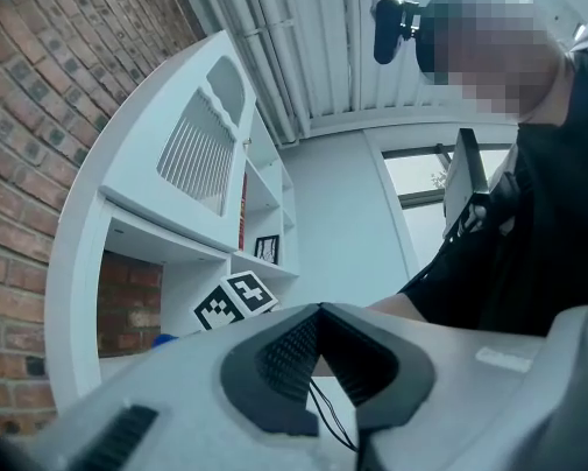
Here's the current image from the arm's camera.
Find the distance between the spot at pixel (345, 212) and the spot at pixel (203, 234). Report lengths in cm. 127
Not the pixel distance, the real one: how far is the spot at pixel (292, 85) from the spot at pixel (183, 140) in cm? 121
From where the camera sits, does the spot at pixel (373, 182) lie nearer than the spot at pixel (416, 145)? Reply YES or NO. YES.
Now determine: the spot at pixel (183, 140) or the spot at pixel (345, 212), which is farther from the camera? spot at pixel (345, 212)
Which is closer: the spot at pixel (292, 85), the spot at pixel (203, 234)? spot at pixel (203, 234)
